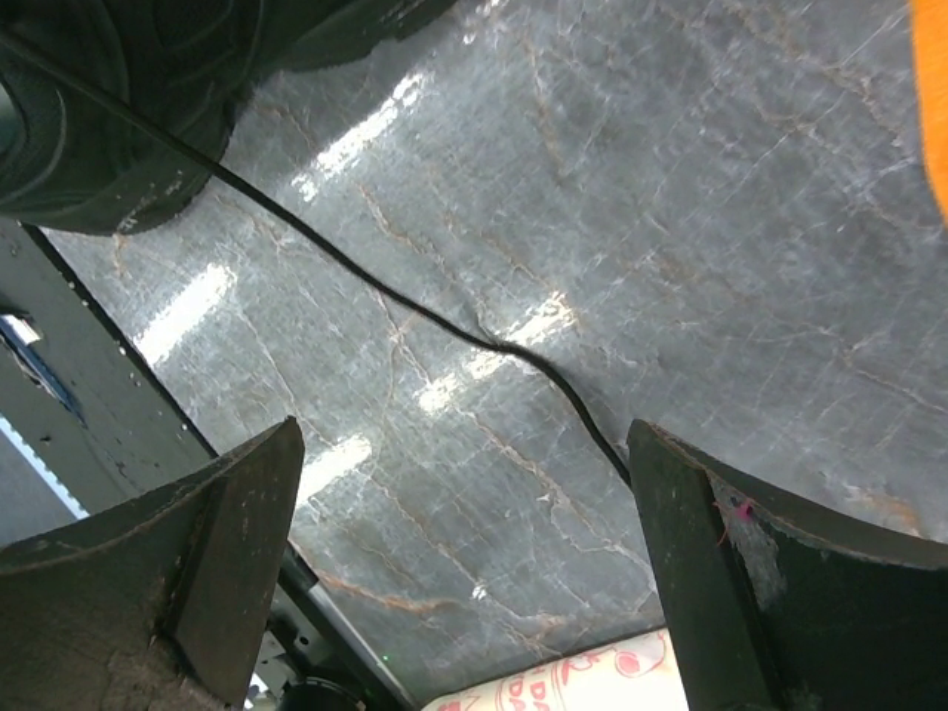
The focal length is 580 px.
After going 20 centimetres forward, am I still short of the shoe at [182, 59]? no
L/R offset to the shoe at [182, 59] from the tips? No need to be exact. left by 0.08 metres
